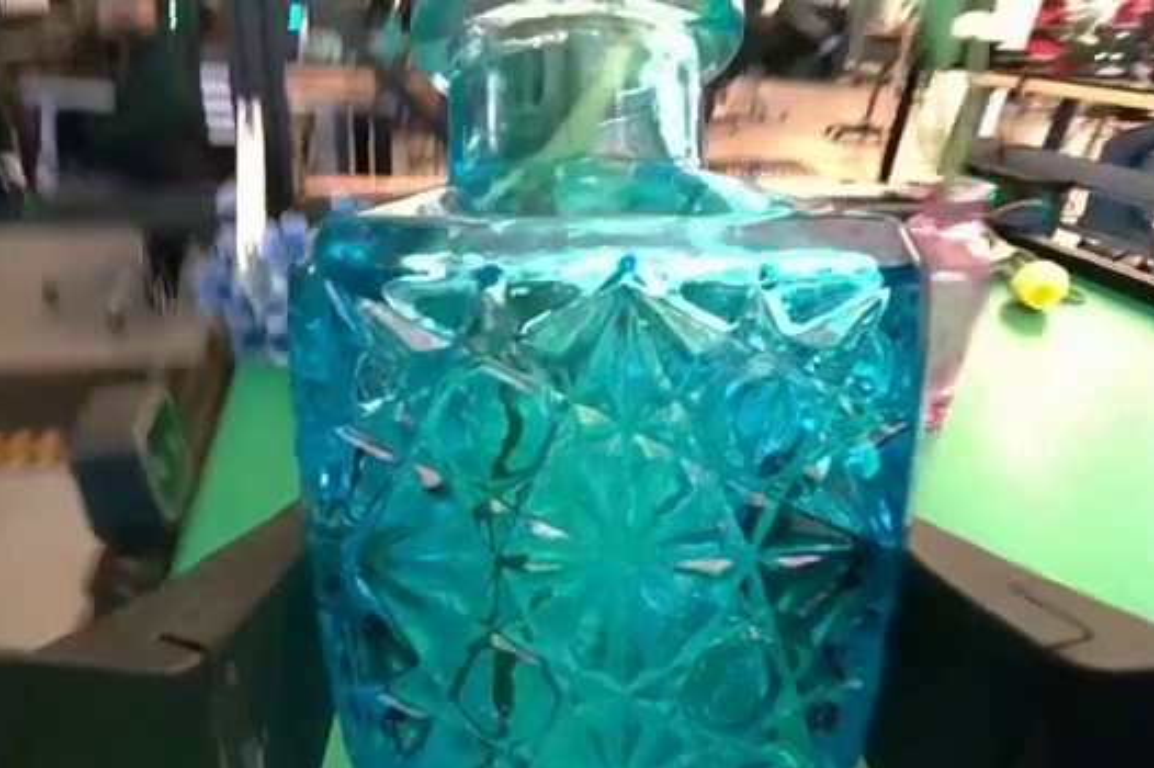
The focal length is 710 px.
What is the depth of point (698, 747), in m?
0.07
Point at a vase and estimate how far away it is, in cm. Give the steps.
Location: (611, 341)
Edges: (295, 394), (920, 394)
Span in pixels = 920 − 295 = 625 px
Real span ≈ 5.9 cm
Distance = focal length × real span / span in pixels = 710 × 5.9 / 625 = 6.7 cm
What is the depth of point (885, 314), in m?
0.07
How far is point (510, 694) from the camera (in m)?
0.07
